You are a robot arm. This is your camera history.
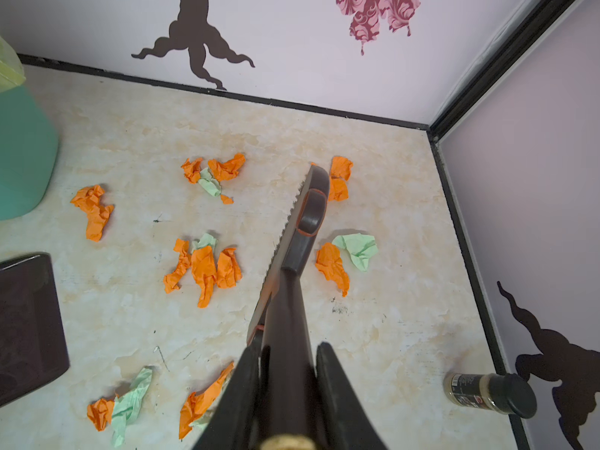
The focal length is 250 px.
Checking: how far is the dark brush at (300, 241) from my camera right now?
14.8 cm
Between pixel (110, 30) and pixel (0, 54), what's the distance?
28.7 cm
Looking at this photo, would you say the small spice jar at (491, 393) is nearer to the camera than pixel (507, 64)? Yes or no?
yes
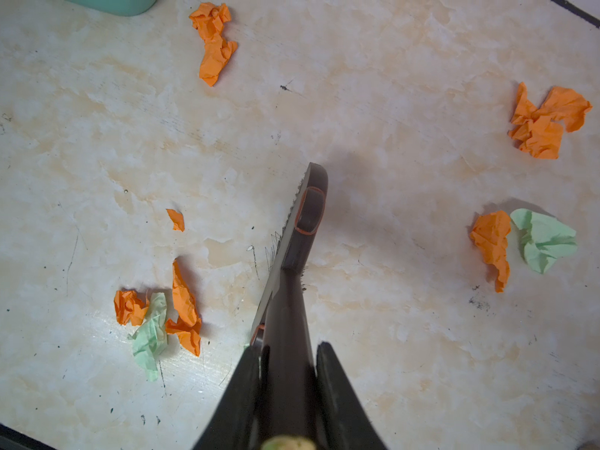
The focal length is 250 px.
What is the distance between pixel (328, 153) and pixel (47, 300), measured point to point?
32.6 cm
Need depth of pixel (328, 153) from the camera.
29.5 cm
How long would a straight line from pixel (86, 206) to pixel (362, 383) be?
34.1 cm
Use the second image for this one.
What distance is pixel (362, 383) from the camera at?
28.2 cm
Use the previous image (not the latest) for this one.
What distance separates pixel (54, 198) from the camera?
38.2 cm
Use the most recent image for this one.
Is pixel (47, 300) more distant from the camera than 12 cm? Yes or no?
yes
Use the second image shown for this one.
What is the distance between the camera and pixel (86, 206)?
25.2 cm
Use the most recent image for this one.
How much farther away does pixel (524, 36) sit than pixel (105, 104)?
8.8 cm
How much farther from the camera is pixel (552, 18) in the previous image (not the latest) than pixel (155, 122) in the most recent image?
17.4 cm
